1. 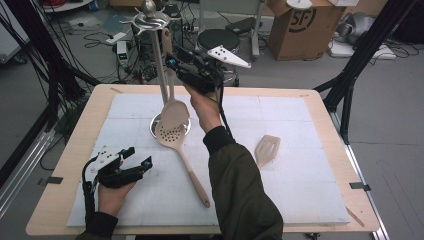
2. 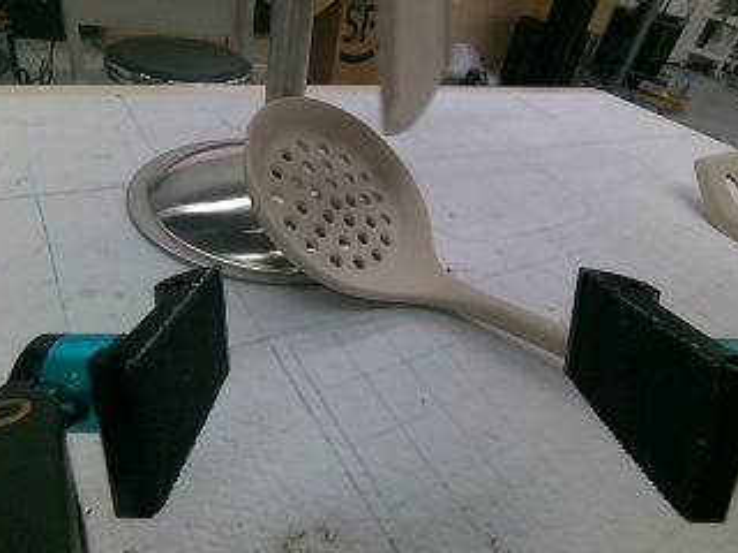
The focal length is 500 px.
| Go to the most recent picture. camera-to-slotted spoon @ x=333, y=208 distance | 23.4cm |
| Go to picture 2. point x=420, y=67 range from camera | 18.5cm |
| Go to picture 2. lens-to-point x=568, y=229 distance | 32.1cm |
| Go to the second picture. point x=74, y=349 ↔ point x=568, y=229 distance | 30.2cm |
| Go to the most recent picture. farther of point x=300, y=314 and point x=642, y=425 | point x=300, y=314 |
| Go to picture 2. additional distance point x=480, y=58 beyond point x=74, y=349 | 265.3cm |
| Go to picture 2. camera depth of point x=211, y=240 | 23.2cm |
